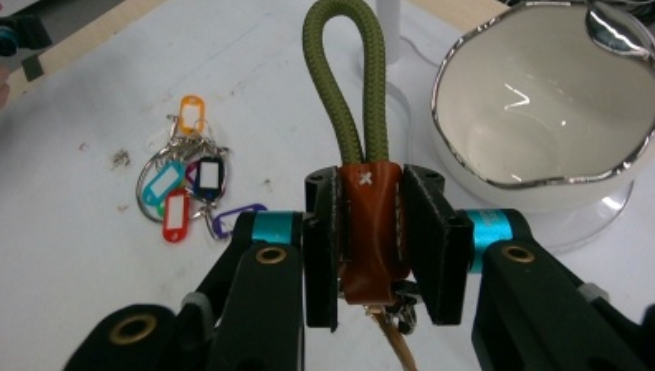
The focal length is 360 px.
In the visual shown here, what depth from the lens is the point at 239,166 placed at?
1.083 ft

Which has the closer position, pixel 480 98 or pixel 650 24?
pixel 480 98

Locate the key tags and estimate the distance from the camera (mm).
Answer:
(182, 191), 315 mm

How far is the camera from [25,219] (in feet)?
1.126

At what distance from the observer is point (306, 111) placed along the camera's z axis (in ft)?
1.130

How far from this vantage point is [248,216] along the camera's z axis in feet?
0.287

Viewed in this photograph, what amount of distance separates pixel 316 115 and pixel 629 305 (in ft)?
0.909

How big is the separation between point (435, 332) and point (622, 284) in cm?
13.1

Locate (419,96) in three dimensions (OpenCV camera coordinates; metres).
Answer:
(0.081, -0.078, 0.314)

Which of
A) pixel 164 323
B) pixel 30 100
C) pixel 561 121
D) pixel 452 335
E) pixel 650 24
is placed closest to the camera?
pixel 164 323

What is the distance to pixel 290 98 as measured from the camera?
0.355 metres

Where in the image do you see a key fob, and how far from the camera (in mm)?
[369,226], 99 mm

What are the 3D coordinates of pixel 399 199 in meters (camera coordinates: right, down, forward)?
(0.021, 0.004, 0.107)

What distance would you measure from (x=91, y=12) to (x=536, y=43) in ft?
5.893

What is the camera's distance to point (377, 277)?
9.6cm

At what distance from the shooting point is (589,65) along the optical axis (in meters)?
0.221

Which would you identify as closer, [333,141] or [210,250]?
[210,250]

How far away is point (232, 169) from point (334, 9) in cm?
22.5

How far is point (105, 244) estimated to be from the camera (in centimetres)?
31.8

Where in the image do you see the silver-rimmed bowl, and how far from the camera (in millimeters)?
(554,110), 265 millimeters
